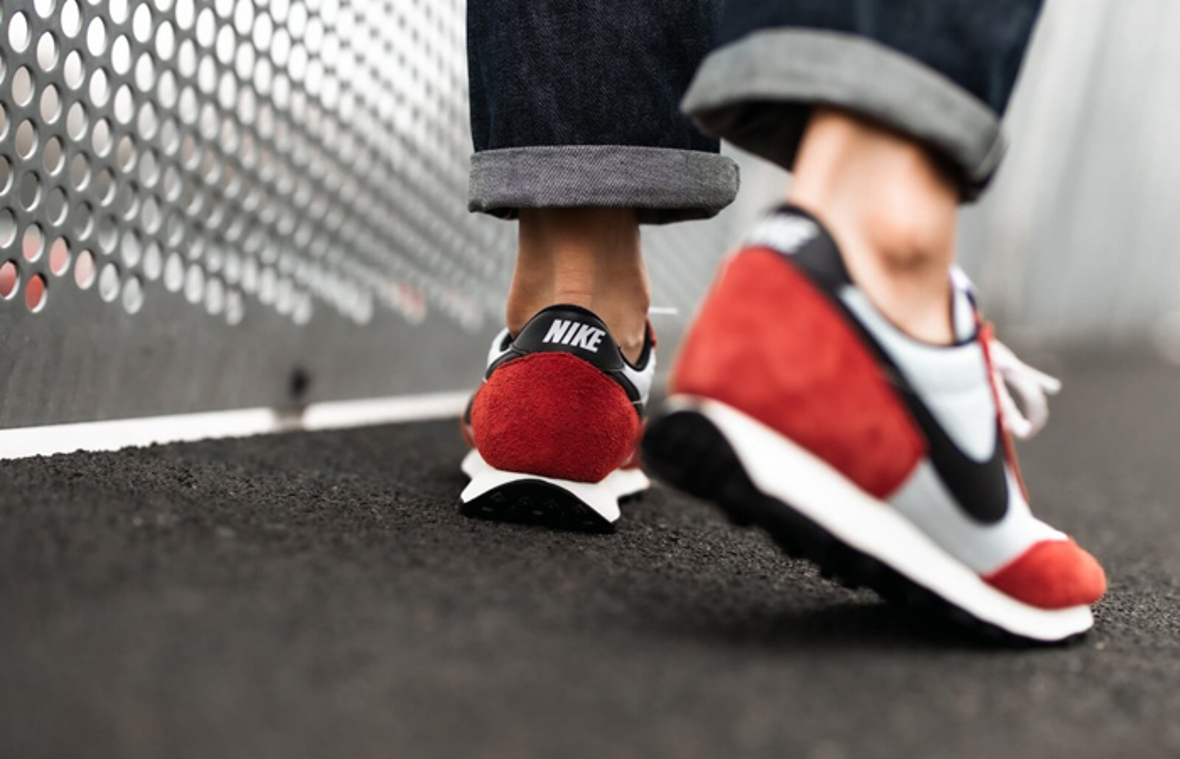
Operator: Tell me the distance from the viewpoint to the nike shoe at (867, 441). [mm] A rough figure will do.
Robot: Approximately 781mm.
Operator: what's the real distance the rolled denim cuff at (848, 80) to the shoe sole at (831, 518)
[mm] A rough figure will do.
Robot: I'd say 215mm.
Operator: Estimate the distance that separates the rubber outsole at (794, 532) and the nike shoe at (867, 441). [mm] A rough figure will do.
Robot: My estimate is 59mm.
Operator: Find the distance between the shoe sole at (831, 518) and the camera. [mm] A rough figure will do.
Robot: Roughly 769mm from the viewpoint.
